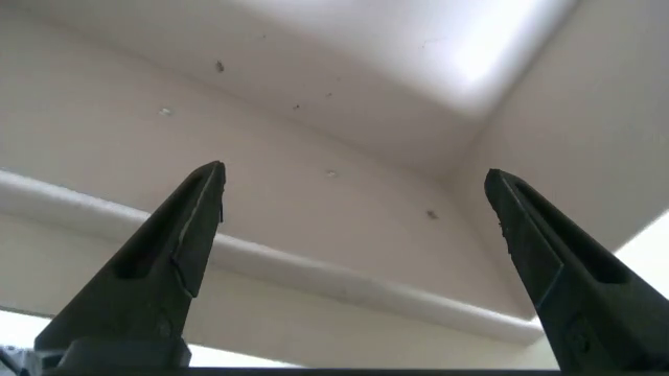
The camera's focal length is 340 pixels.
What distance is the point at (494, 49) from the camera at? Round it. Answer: The camera is 23 cm from the point at (494, 49).
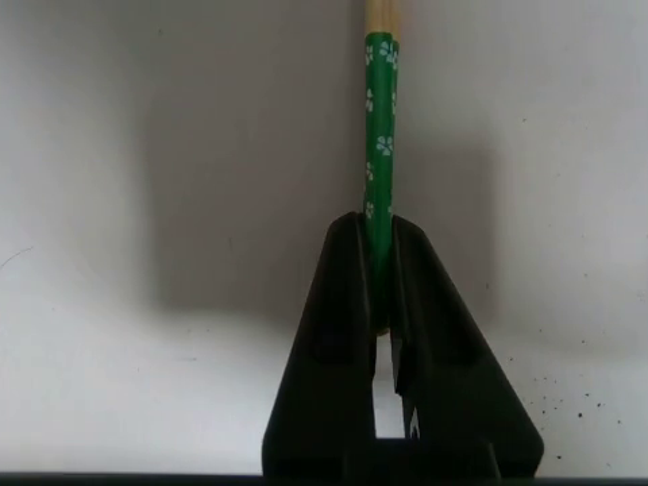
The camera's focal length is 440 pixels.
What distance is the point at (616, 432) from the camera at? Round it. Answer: The camera is 14 cm from the point at (616, 432).
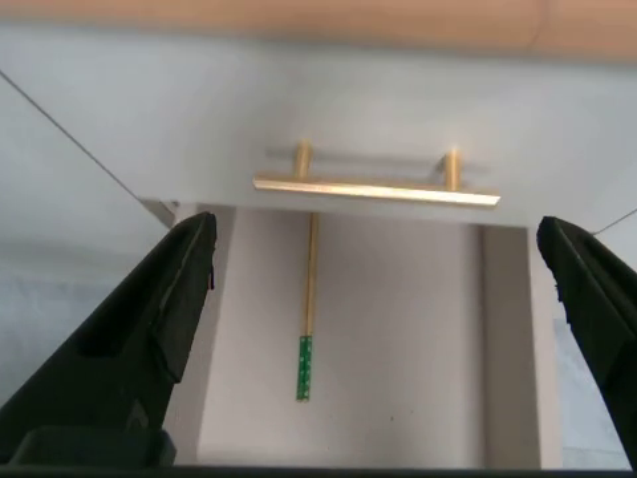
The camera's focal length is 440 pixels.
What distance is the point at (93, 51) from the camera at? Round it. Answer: The camera is 21 cm from the point at (93, 51).
